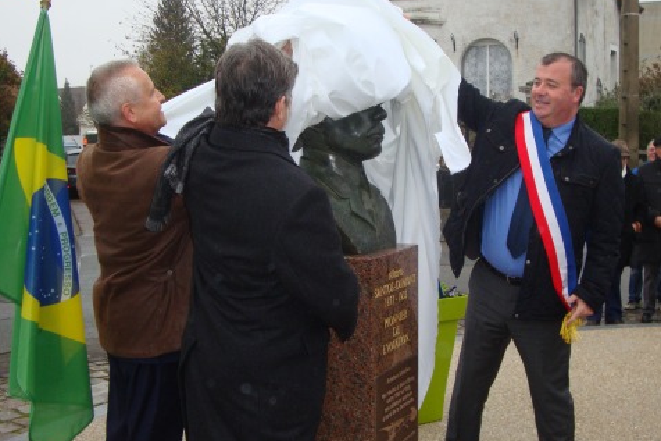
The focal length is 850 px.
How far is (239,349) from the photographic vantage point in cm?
252

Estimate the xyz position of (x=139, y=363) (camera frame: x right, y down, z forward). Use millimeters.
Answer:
(-693, 519, 3115)

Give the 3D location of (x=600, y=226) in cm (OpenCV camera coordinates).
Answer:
(117, 2, 368)

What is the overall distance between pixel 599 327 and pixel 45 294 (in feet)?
17.9

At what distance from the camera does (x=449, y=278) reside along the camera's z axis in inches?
434

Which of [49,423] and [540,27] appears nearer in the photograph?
[49,423]

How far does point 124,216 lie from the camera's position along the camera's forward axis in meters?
3.02

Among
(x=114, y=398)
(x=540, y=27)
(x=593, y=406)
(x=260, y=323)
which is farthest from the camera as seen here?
(x=540, y=27)

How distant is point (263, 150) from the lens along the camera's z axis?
2.50m

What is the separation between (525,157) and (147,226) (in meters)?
1.66

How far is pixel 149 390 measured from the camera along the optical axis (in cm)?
314

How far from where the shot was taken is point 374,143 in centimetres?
343

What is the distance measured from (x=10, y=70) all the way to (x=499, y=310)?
17425 millimetres

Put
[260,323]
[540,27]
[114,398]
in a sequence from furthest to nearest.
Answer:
[540,27] > [114,398] > [260,323]

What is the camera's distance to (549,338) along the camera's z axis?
367 cm

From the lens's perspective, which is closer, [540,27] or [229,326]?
[229,326]

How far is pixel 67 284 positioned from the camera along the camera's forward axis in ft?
10.9

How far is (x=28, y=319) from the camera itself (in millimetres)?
3186

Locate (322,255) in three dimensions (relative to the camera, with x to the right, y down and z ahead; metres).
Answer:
(-0.02, 0.10, 2.44)

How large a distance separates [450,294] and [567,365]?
58.1 inches

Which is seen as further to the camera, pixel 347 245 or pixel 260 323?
pixel 347 245

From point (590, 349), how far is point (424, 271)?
3307 mm

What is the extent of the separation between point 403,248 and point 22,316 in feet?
4.92
